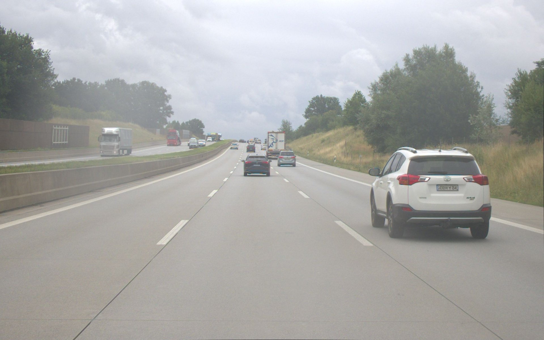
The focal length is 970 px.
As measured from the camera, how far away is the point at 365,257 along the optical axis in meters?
14.5

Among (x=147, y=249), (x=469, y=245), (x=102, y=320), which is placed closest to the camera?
(x=102, y=320)

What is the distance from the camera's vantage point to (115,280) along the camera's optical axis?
11.7 m

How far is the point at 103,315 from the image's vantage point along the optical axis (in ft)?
29.9

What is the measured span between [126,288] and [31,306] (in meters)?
1.44

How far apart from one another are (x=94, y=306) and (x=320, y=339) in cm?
268

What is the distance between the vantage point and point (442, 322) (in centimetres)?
897

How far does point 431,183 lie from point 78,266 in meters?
5.86

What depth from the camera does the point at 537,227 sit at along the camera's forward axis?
20863mm

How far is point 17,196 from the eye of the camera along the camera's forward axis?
26.1 meters

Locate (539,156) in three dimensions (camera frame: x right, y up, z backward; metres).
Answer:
(15.77, 0.59, -56.74)

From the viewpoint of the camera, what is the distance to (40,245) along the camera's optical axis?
15.9m

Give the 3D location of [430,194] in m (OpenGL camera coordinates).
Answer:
(2.60, -0.45, -15.76)

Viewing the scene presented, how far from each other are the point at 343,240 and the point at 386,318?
27.0ft

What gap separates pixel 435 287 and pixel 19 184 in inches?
684

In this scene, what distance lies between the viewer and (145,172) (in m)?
54.6

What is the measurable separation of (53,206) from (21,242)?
10855mm

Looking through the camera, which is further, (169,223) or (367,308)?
(169,223)

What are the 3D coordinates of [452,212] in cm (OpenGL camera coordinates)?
(293, -74, -1564)

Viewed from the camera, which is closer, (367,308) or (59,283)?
(367,308)

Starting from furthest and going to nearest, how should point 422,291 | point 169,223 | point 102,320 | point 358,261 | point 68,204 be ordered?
1. point 68,204
2. point 169,223
3. point 358,261
4. point 422,291
5. point 102,320

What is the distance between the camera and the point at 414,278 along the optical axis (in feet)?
40.0

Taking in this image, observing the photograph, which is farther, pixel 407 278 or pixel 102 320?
pixel 407 278
